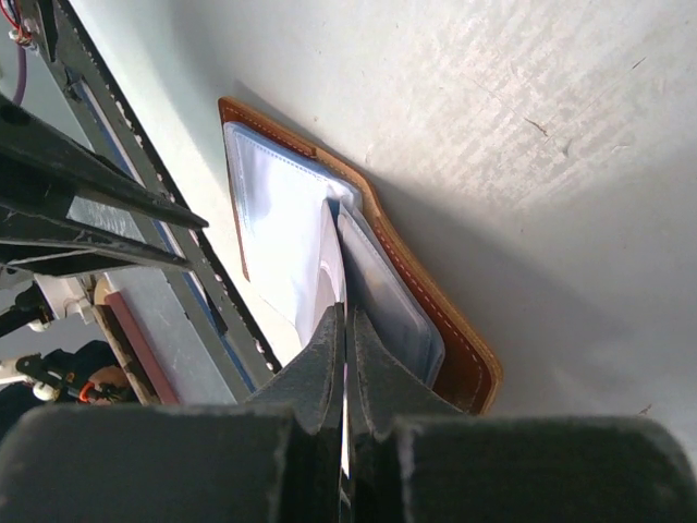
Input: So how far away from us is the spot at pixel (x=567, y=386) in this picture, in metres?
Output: 0.123
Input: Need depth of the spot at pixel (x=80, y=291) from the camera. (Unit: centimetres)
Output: 97.7
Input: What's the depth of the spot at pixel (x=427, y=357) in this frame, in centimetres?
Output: 13.8
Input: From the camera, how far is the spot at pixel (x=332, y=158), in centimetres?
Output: 15.8
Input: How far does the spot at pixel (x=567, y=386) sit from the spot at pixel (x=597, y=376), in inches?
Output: 0.4
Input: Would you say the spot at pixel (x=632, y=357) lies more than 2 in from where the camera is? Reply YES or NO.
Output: YES
